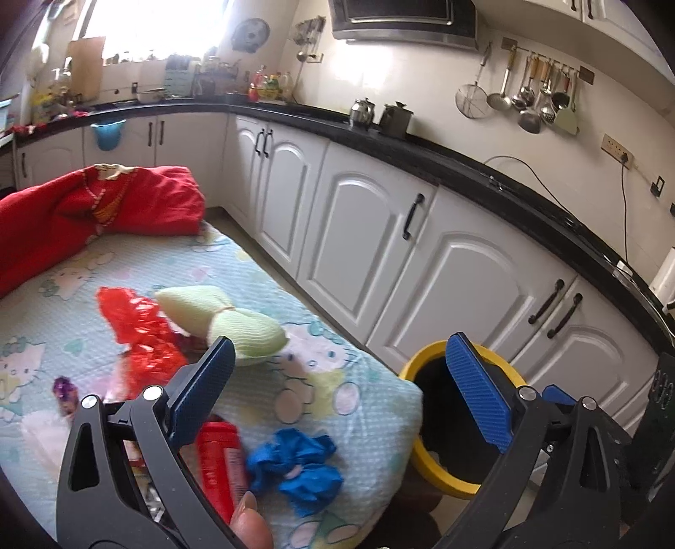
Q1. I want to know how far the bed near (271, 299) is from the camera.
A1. 30 cm

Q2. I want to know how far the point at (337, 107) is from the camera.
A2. 134 cm

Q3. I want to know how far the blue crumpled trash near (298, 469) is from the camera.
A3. 14 cm

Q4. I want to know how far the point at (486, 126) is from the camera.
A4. 84 cm

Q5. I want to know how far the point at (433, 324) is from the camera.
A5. 67 cm

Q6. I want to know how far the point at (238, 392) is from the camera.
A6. 20 cm

